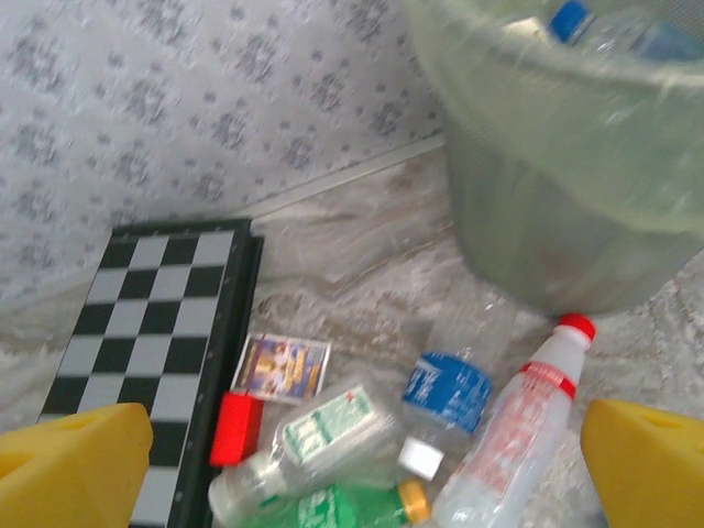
Prompt: Determine which of the blue-capped bottle near column 631, row 30 and the green bottle near column 341, row 505 is farther from the gripper's fingertips and name it.
Response: the blue-capped bottle

Prompt: Relative to the red cap near column 578, row 321, which way is the green bottle near column 341, row 505 in the photo: right or left?
Response: left

Prompt: In the picture, does the path from the red block near column 240, row 411 to the green bottle near column 341, row 505 go down or up?
Response: down

Prompt: Which lateral direction increases the gripper's distance from the red block near column 240, row 411?
Response: right

Prompt: With the red cap near column 578, row 321 as the fixed target, is the blue-capped bottle near column 631, row 30 moved down or up in the image?
Response: down

